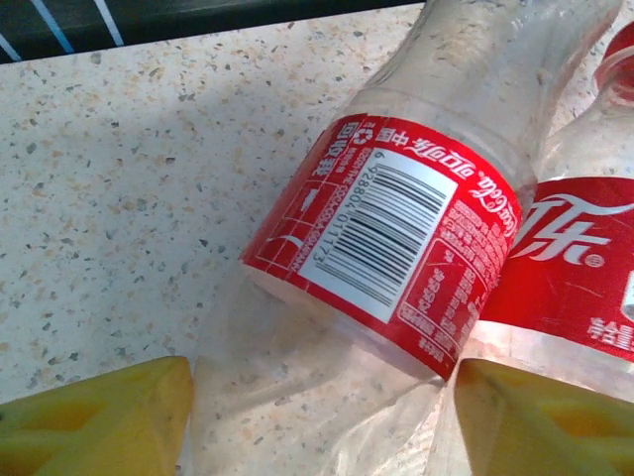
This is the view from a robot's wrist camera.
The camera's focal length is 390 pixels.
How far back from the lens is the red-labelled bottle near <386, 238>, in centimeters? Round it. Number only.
8

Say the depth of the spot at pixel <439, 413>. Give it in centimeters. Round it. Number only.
13

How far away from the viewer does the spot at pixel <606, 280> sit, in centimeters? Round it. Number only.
9

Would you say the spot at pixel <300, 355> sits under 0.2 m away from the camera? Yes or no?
Yes

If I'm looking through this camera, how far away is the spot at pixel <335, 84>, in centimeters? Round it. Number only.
16

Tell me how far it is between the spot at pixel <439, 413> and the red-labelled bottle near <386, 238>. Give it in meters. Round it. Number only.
0.08

